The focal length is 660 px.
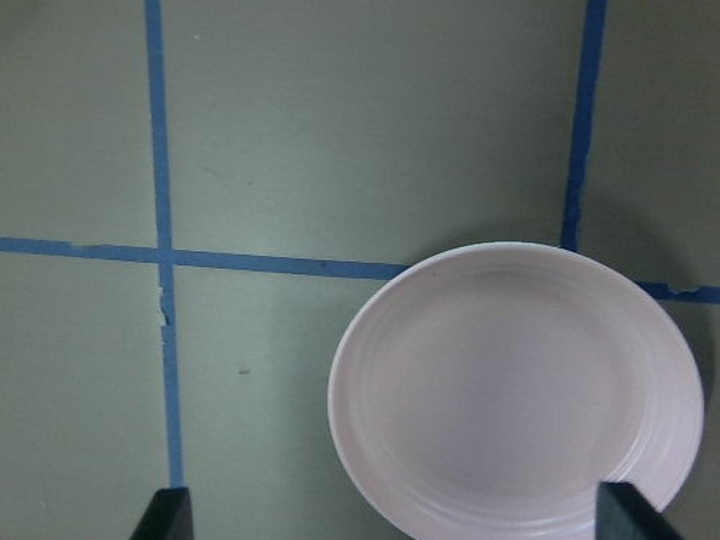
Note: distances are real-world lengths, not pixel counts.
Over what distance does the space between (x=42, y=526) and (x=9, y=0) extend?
1.206 ft

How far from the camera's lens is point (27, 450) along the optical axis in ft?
1.55

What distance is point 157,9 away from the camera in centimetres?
37.9

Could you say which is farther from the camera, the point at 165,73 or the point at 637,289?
the point at 165,73

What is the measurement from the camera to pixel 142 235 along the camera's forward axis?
41.7 centimetres

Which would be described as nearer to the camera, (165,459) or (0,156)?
(0,156)

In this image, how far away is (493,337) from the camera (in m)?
0.39

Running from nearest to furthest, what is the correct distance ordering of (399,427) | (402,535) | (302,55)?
(302,55) → (399,427) → (402,535)

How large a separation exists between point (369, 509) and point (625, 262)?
227 mm

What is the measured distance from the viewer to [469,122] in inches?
14.52

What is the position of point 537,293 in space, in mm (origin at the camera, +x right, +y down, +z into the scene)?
(100, 13, 376)

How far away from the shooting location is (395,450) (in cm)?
41.4

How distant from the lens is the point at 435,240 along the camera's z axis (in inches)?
15.33

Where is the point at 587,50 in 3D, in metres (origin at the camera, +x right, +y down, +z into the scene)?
(0.120, -0.115, 0.351)

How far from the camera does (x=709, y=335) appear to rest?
1.243 ft

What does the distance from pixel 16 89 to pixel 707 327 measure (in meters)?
0.43

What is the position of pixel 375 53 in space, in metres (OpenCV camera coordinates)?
(0.008, -0.120, 0.367)

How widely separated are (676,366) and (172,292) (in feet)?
0.98

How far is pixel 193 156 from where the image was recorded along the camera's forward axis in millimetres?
398

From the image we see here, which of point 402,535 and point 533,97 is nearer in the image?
point 533,97

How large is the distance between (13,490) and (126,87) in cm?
31.0

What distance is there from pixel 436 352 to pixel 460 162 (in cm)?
11.3

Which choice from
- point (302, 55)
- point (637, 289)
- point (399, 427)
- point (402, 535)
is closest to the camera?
point (637, 289)
